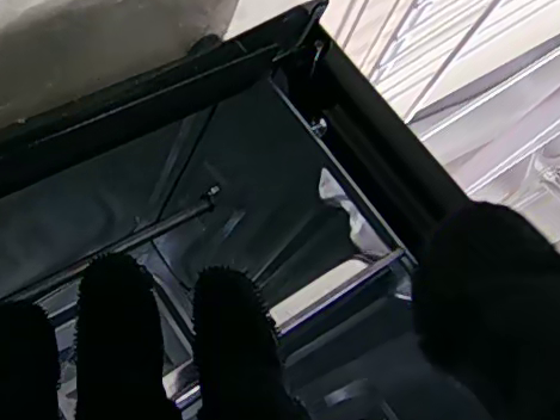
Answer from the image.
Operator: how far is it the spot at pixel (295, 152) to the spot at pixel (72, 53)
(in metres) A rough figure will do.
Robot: approx. 0.08 metres
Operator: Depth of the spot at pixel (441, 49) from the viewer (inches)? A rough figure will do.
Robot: approx. 18 inches
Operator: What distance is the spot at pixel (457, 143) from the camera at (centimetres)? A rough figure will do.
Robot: approx. 64 centimetres
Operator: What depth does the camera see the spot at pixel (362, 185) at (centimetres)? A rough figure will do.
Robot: approx. 22 centimetres
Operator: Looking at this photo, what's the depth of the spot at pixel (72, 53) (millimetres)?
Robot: approx. 201 millimetres
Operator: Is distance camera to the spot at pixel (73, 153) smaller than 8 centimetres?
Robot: no
